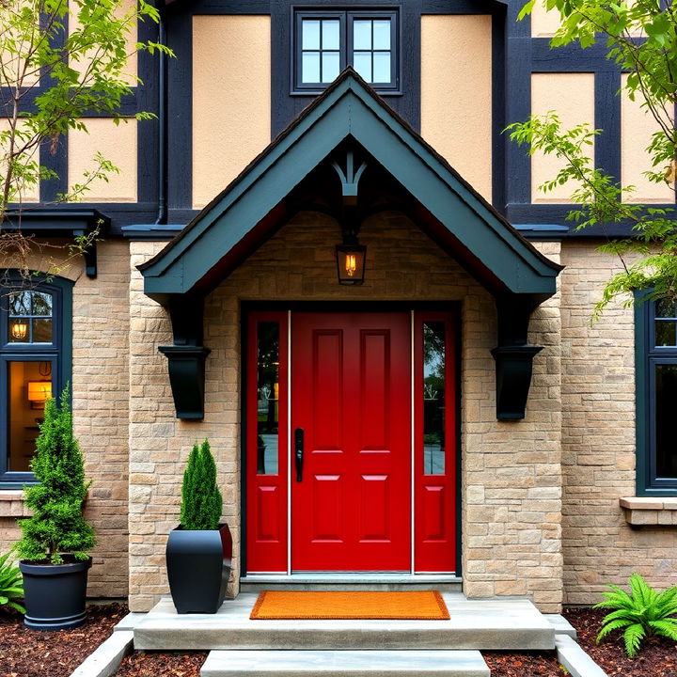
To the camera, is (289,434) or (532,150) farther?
(289,434)

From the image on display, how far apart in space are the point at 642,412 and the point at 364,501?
278cm

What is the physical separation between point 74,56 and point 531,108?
4048 mm

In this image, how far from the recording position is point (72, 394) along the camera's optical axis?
20.8 ft

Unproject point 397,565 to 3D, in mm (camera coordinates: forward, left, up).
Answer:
(5871, -530, -2050)

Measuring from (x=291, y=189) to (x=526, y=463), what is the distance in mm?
3006

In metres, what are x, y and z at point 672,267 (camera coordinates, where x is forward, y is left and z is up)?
(4.07, -2.09, 0.44)

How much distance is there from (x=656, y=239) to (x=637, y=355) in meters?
1.10

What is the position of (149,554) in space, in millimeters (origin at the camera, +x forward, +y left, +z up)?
(5543, 1607, -1839)

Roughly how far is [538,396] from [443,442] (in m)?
0.94

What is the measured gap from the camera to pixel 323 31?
646 centimetres

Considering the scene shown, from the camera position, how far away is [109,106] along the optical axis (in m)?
4.95

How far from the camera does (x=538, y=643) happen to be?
4.87 metres

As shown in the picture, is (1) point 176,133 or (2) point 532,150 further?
(1) point 176,133

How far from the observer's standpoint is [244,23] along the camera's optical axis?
6.38 metres

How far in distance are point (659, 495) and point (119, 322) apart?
214 inches

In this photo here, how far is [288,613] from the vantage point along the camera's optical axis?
16.8ft

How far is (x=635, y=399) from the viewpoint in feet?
20.3

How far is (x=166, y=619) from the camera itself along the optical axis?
5039 mm

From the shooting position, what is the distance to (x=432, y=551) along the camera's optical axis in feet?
19.2

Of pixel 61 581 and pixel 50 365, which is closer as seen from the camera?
pixel 61 581
